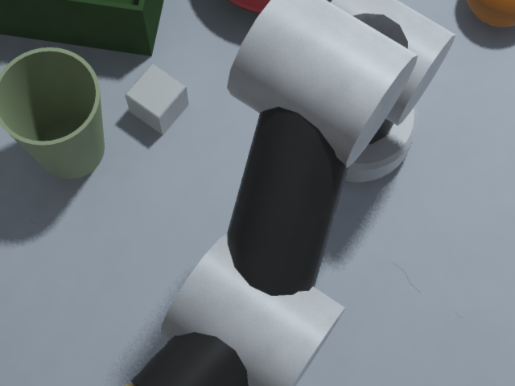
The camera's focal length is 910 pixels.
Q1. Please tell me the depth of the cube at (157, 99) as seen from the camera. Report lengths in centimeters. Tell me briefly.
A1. In this image, the depth of the cube at (157, 99) is roughly 72 cm.

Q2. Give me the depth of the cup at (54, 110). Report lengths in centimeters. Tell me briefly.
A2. The distance from the camera to the cup at (54, 110) is 73 cm.

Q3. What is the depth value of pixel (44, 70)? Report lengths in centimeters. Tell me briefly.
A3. From the viewpoint of this photo, pixel (44, 70) is 68 cm away.

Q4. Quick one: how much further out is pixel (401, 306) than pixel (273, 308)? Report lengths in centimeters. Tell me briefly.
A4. From the camera, pixel (401, 306) is more distant than pixel (273, 308) by 23 cm.

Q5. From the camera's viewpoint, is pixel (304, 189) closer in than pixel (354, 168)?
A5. Yes

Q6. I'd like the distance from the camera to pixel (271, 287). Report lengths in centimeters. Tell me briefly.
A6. Pixel (271, 287) sits 48 cm from the camera.

